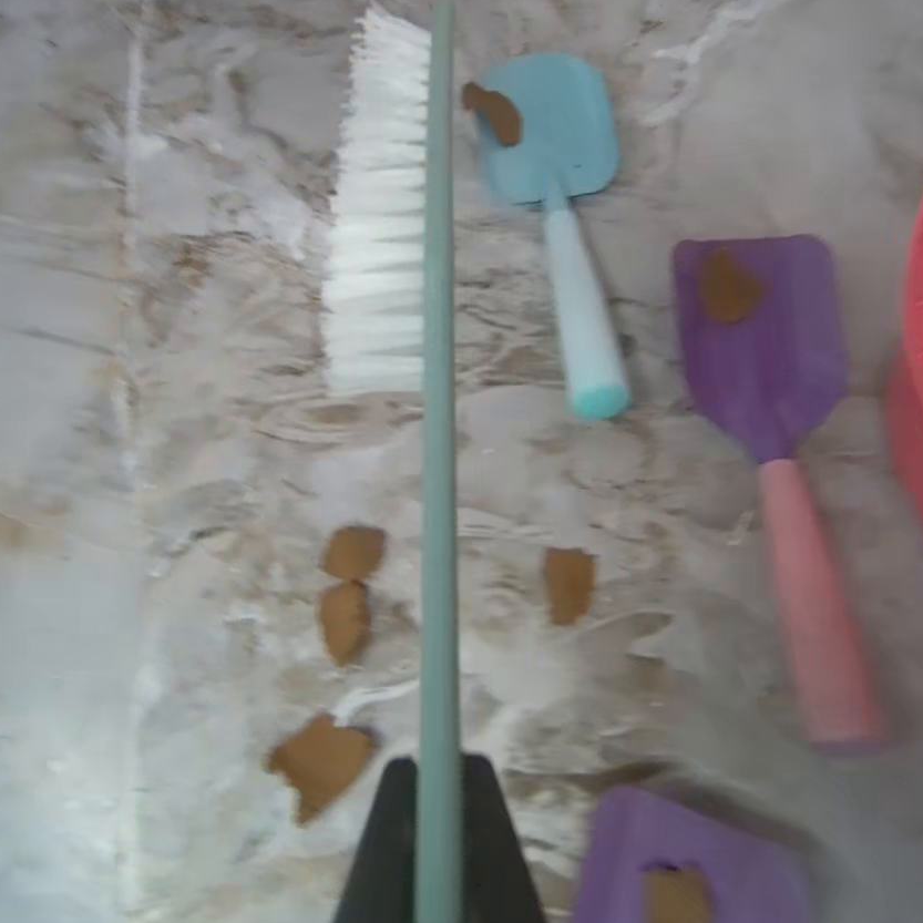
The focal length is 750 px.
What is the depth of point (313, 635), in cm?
30.7
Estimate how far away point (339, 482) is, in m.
0.332
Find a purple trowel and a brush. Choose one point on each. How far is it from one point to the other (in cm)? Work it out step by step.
Purple trowel: pixel (768, 360), depth ≈ 33.1 cm
Brush: pixel (391, 69), depth ≈ 13.8 cm
Offset in the image plane ≈ 16.2 cm
Depth offset = 33.1 - 13.8 = 19.3 cm
Distance = √(offset in the image plane² + depth offset²) = √(16.2² + 19.3²) = 25.2 cm
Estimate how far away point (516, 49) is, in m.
0.430
